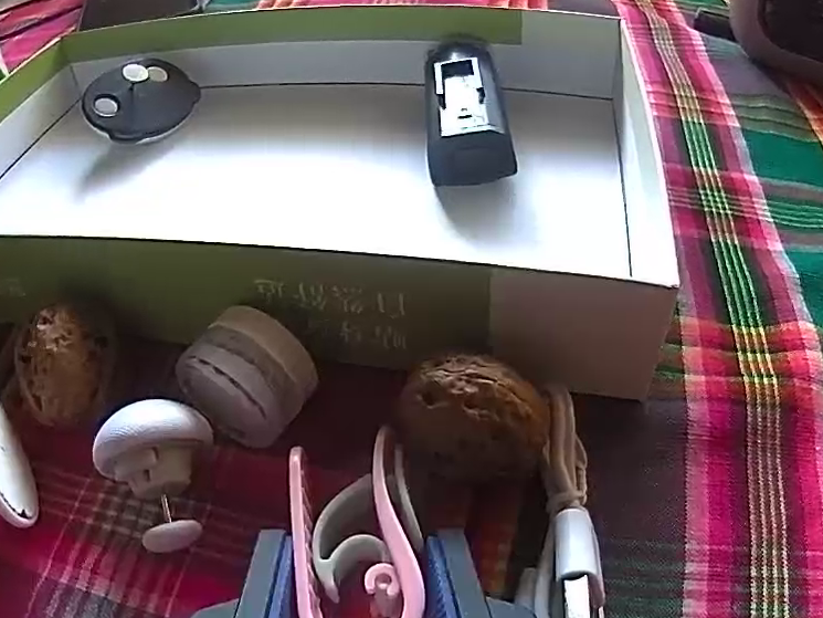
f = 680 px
Question: If fog creeps into the image from the top edge, which of the white mushroom-shaped knob or the round black fob is swallowed first?
a: the round black fob
b: the white mushroom-shaped knob
Answer: a

Question: Advising a photographer using on-camera flash on two matching objects: which risks being overexposed, the round black fob or the white mushroom-shaped knob?
a: the white mushroom-shaped knob
b: the round black fob
Answer: a

Question: To back away from the grey round case near column 245, row 375, should the gripper move toward the right or left side of the image?
a: right
b: left
Answer: a

Question: If the round black fob slid sideways at a constant speed, which way, right or left, would get it out of the photo later?
a: right
b: left
Answer: a

